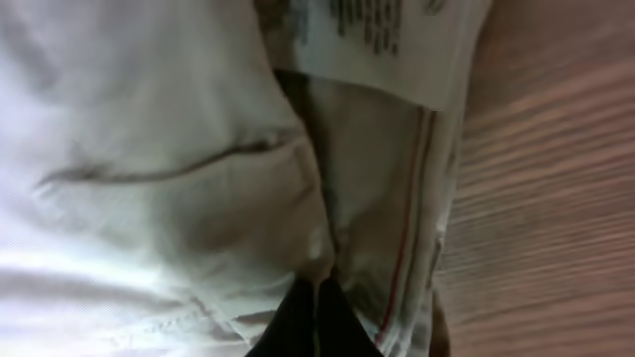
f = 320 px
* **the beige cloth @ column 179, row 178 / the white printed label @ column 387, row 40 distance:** 6.5 centimeters
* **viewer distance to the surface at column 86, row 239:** 10.0 centimeters
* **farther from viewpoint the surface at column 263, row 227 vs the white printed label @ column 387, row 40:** the surface at column 263, row 227
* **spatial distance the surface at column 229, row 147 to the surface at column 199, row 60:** 2.2 centimeters
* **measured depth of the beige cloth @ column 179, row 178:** 8.9 centimeters
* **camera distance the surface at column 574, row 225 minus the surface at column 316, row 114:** 2.1 centimeters
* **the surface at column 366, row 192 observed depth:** 8.8 centimeters
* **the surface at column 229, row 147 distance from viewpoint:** 8.5 centimeters
